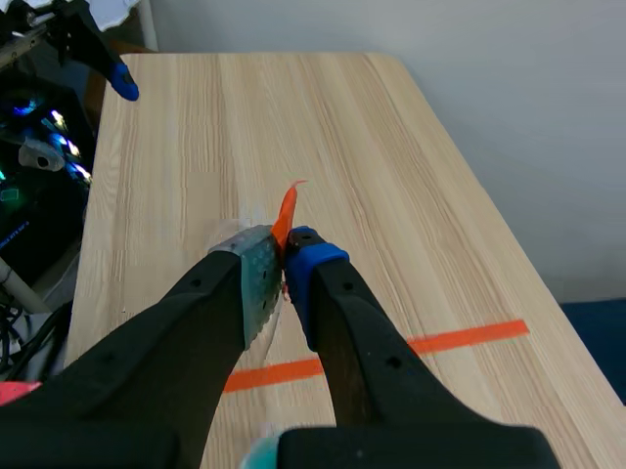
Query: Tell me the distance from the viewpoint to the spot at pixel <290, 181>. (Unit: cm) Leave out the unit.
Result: 58.4
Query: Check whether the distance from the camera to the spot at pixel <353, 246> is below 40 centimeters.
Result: No
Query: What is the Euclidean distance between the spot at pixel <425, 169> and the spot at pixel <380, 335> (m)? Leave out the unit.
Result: 0.596
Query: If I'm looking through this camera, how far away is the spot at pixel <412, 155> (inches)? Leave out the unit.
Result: 25.5
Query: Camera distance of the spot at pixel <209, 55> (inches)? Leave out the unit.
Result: 30.4
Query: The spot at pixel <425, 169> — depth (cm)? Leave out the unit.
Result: 63.2
